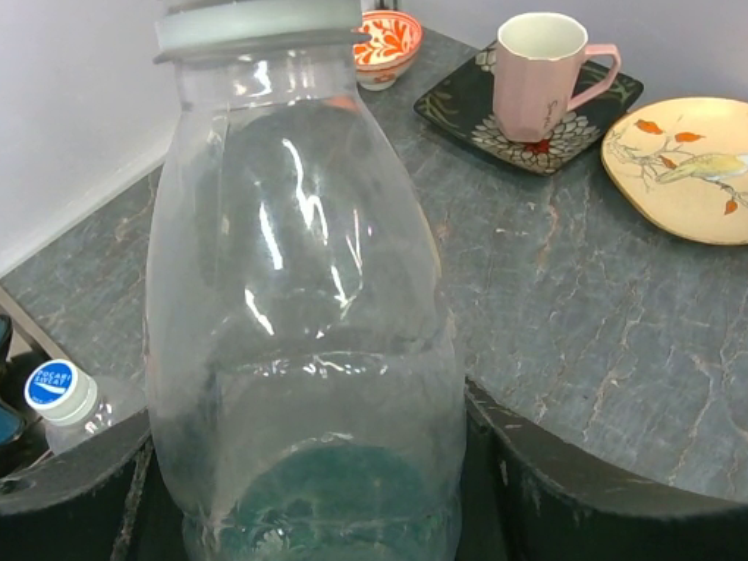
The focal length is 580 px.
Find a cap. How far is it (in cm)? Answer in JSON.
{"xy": [60, 391], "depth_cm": 29.8}
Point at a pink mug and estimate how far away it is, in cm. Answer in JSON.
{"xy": [543, 49], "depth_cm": 56.7}
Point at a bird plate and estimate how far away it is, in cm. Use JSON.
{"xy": [703, 166], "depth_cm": 57.8}
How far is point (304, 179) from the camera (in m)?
0.08
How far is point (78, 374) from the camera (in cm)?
30.4
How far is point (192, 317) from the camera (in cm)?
8.1
